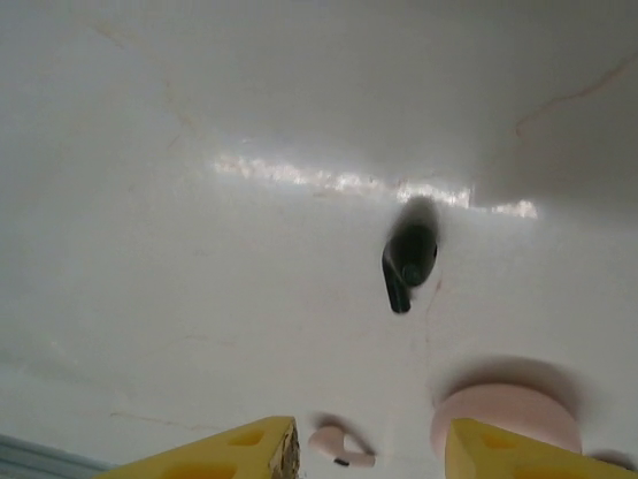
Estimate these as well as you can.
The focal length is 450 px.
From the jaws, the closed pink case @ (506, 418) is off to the right as seen in the photo.
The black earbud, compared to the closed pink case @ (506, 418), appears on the left side in the image.
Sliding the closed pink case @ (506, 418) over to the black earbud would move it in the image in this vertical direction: up.
